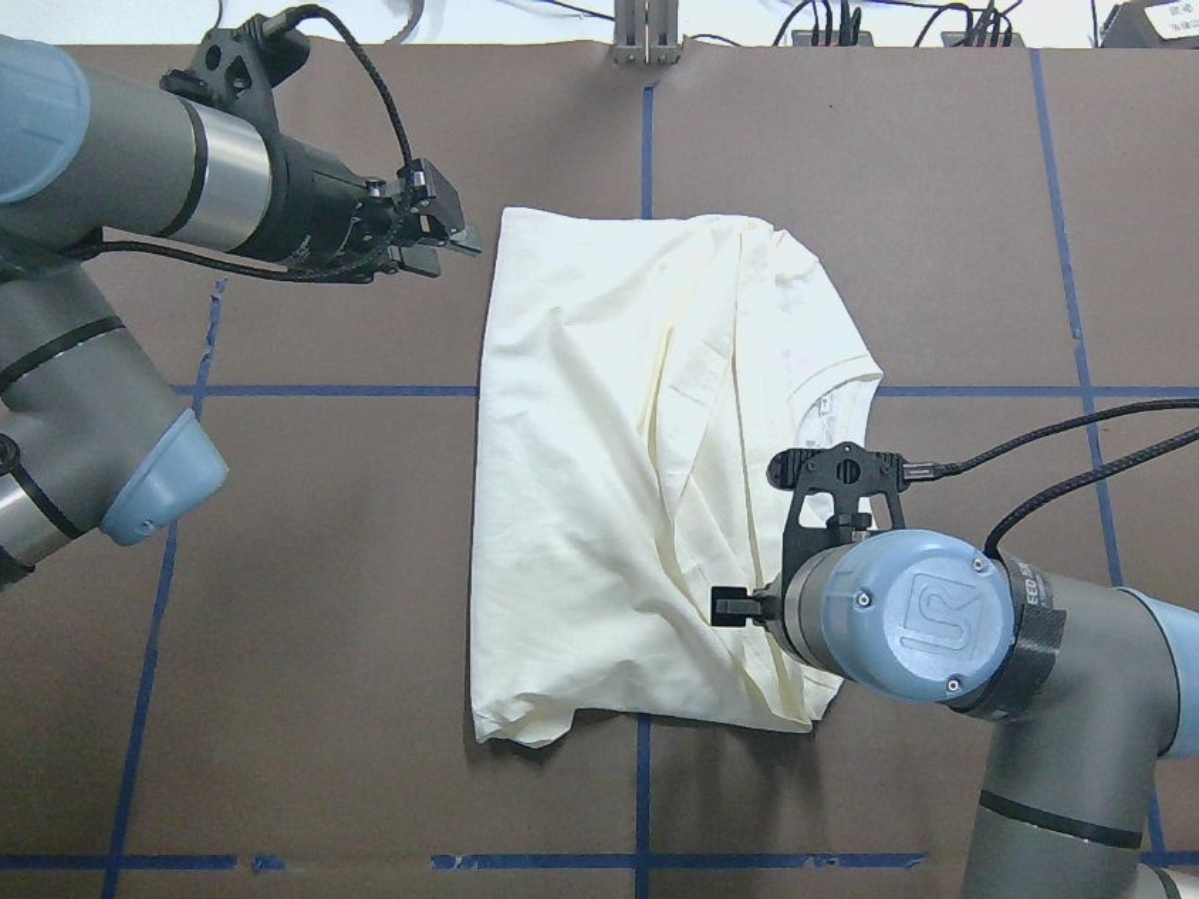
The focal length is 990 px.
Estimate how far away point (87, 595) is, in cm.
82.6
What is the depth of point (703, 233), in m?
0.93
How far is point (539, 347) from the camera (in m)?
0.90
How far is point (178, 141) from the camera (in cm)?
50.2
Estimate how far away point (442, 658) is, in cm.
81.1
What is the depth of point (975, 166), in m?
0.99
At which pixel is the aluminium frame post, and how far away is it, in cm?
(645, 31), 99.1 cm
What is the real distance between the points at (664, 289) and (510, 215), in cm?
17.3
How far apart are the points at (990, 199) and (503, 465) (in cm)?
54.6
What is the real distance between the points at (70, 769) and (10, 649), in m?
0.12
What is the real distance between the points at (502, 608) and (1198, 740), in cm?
51.3
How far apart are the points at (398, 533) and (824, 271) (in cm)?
45.9
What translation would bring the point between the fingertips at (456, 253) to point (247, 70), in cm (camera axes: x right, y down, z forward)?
-8.9, -6.8, -15.0
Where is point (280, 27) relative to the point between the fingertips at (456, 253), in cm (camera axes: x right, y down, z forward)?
-6.7, -8.8, -15.9
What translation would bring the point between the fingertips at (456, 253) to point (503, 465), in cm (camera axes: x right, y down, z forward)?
1.3, 14.9, 12.8
